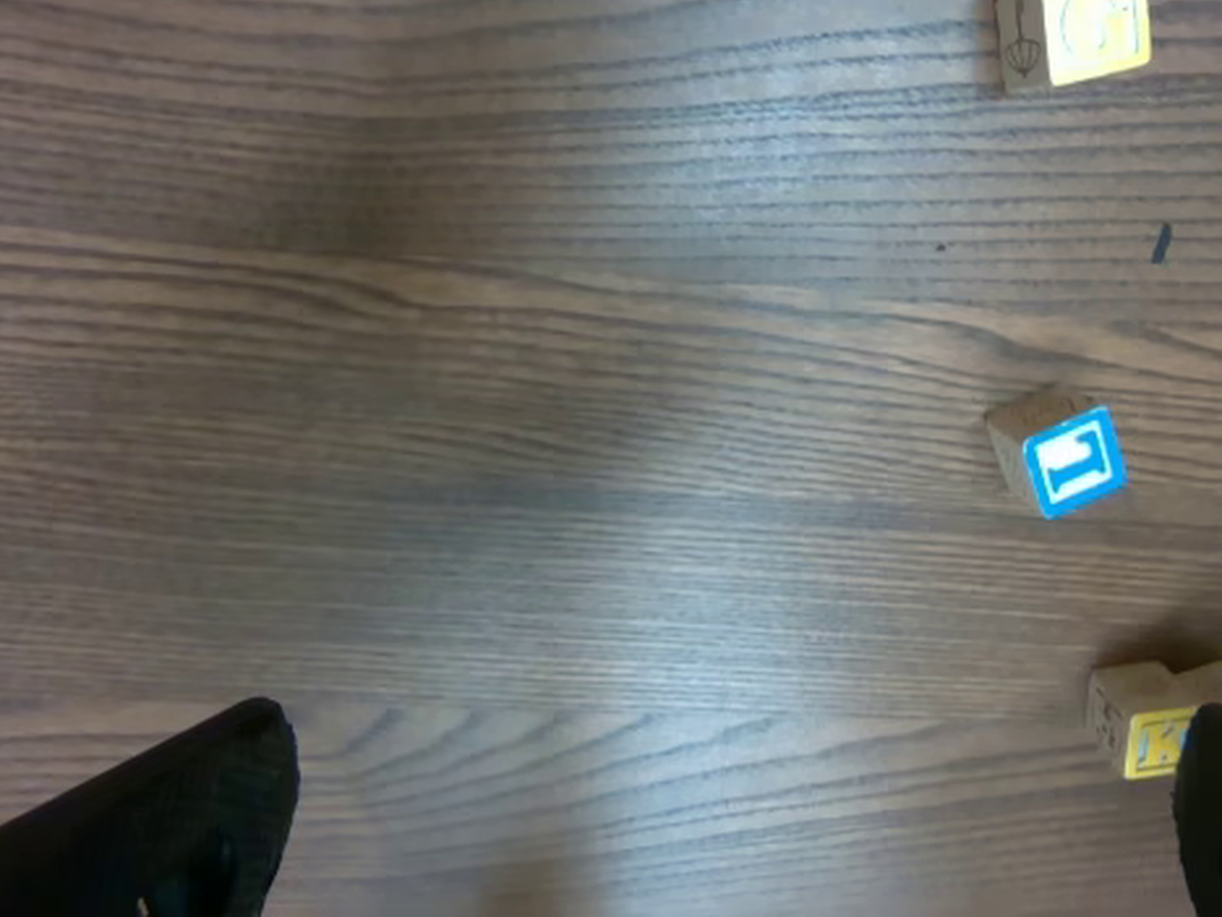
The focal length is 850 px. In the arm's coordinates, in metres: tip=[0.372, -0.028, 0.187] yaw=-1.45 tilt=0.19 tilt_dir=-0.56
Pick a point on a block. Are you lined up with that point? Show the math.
Block: at (1071, 19)
Spot straight below the gripper: (650, 371)
Gap right in the image ≈ 0.115 m
Gap up in the image ≈ 0.105 m
Image right, in the arm's axes = (cos(yaw), sin(yaw)) = (cos(-1.45), sin(-1.45)) = (0.121, -0.993)
Image up, in the arm's axes = (-sin(yaw), cos(yaw)) = (0.993, 0.121)
Move = gap right × image right + gap up × image up = 0.115 × (0.121, -0.993) + 0.105 × (0.993, 0.121) = (0.118, -0.101) m
Goal = tip + move = (0.372, -0.028) + (0.118, -0.101) = (0.490, -0.129) m
Length of the move = √(0.118² + (-0.101)²) = 0.155 m
Lined up (within 0.02 m)? 0.155 ≥ 0.02, so no
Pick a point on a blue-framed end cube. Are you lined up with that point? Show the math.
Blue-framed end cube: at (1071, 455)
Spot straight below the gripper: (650, 371)
Gap right in the image ≈ 0.134 m
Gap up in the image ≈ -0.023 m
Image right, in the arm's axes = (cos(yaw), sin(yaw)) = (cos(-1.45), sin(-1.45)) = (0.121, -0.993)
Image up, in the arm's axes = (-sin(yaw), cos(yaw)) = (0.993, 0.121)
Move = gap right × image right + gap up × image up = 0.134 × (0.121, -0.993) + (-0.023) × (0.993, 0.121) = (-0.007, -0.136) m
Goal = tip + move = (0.372, -0.028) + (-0.007, -0.136) = (0.365, -0.164) m
Length of the move = √((-0.007)² + (-0.136)²) = 0.136 m
Lined up (within 0.02 m)? 0.136 ≥ 0.02, so no
